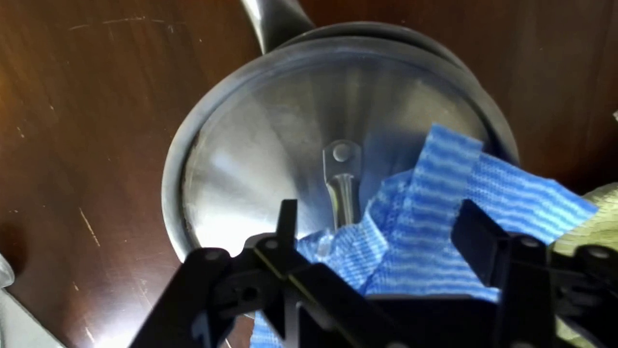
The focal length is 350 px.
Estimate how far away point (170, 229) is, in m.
0.20
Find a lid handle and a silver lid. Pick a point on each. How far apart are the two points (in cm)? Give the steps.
Lid handle: pixel (344, 189), depth ≈ 16.9 cm
Silver lid: pixel (270, 140), depth ≈ 17.3 cm
Gap across the image ≈ 4.3 cm
Depth gap = 17.3 - 16.9 = 0.4 cm
Total distance = sqrt(gap across the image^2 + depth gap^2) = sqrt(4.3^2 + 0.4^2) = 4.3 cm
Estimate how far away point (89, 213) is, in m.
0.29
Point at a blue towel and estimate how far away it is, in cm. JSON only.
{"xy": [424, 226], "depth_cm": 15.7}
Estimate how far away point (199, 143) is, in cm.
18.0
